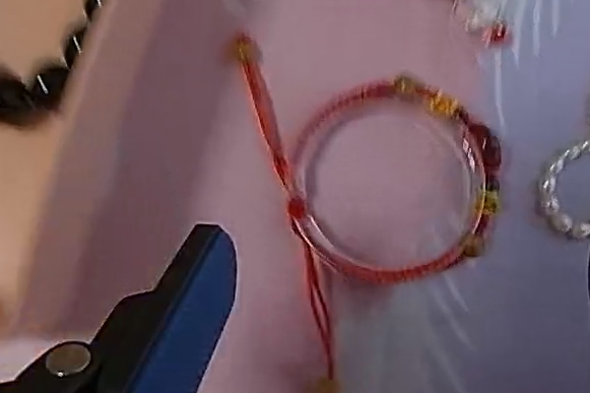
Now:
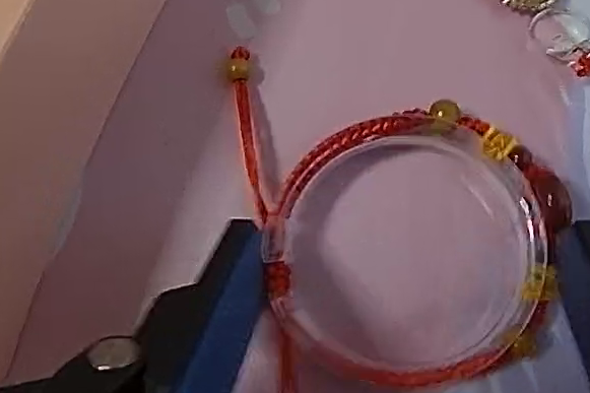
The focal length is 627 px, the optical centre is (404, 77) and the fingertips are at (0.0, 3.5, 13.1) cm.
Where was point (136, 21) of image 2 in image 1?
[155, 14]
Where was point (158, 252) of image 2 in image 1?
[192, 198]
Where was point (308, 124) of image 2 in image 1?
[299, 92]
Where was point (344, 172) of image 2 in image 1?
[331, 128]
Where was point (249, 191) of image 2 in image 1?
[264, 146]
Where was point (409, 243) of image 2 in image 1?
[383, 176]
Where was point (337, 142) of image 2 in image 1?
[327, 107]
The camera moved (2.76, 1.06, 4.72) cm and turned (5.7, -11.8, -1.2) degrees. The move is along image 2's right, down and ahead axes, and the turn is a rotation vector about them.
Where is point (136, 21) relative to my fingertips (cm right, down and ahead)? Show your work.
Same point in image 1: (155, 14)
Lens distortion: noticeable, but triangulation still works here
Corrected for the turn = (155, 14) rotated by (-5.7, 11.8, 1.2) degrees = (297, 75)
Parallax in x = 297 − 136 = 161 px
Pixels from centre = 297 − 404 = -107 px
Depth = (focal length × move right − pixels from centre × move ahead) / parallax = (627 × 2.76 − (-107) × 4.72) / 161 = (1730.52 − (-505.04)) / 161 = 2235.56 / 161 = 13.9 cm
Right of the camera ≈ -6.4 cm
Down from the camera ≈ -1.3 cm
Offset = (right, down, depth) − fingertips = (-6.4, -1.3, 13.9) − (0.0, 3.5, 13.1) = (-6.4, -4.8, 0.8) cm
Between the fingers? no
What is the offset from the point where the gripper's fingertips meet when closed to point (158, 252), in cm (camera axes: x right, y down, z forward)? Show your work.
Same point in image 1: (192, 198)
Lens distortion: noticeable, but triangulation still works here
Corrected for the turn = (192, 198) rotated by (-5.7, 11.8, 1.2) degrees = (322, 254)
Parallax in x = 322 − 158 = 164 px
Pixels from centre = 322 − 404 = -82 px
Depth = (focal length × move right − pixels from centre × move ahead) / parallax = (627 × 2.76 − (-82) × 4.72) / 164 = (1730.52 − (-387.04)) / 164 = 2117.56 / 164 = 12.9 cm
Right of the camera ≈ -5.5 cm
Down from the camera ≈ 3.9 cm
Offset = (right, down, depth) − fingertips = (-5.5, 3.9, 12.9) − (0.0, 3.5, 13.1) = (-5.5, 0.4, -0.2) cm
Between the fingers? no
